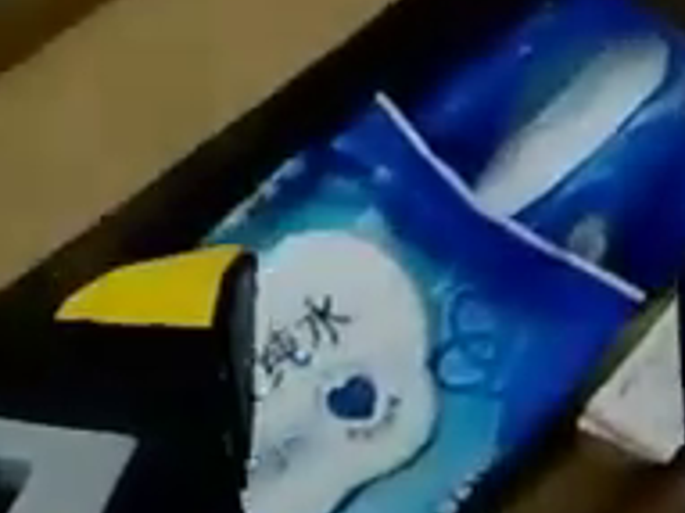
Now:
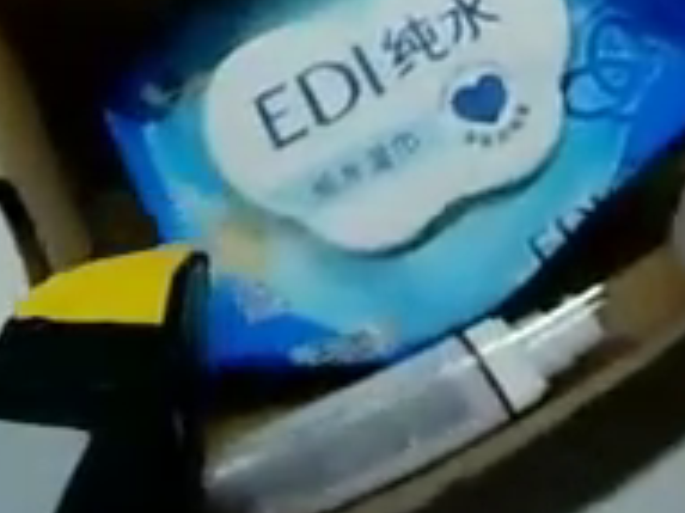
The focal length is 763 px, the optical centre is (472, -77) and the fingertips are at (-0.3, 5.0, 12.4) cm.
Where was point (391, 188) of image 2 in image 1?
[293, 482]
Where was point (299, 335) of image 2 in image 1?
out of view
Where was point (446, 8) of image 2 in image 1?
[301, 315]
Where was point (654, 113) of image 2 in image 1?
[522, 389]
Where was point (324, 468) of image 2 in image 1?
out of view
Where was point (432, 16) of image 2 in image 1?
[289, 324]
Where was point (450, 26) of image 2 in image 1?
[308, 332]
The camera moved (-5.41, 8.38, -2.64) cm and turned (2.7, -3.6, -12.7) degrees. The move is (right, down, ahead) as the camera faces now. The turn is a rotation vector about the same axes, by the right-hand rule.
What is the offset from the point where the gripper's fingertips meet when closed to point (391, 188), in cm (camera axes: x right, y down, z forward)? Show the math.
Same point in image 1: (293, 482)
Lens distortion: too large to triangulate
Depth by eye ≈ 19.4 cm
Right of the camera ≈ -2.2 cm
Down from the camera ≈ 7.1 cm
Offset = (right, down, depth) - fingertips = (-2.2, 7.1, 19.4) - (-0.3, 5.0, 12.4) = (-1.9, 2.1, 7.0) cm
Would closing now pinch that exact spot? no
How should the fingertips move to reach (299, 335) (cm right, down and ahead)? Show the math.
Same point in image 1: out of view, so can't triangulate
Depth by eye ≈ 17.5 cm
Right of the camera ≈ -4.5 cm
Down from the camera ≈ 10.8 cm
Offset = (right, down, depth) - fingertips = (-4.5, 10.8, 17.5) - (-0.3, 5.0, 12.4) = (-4.2, 5.8, 5.1) cm
Would closing now pinch that exact spot? no
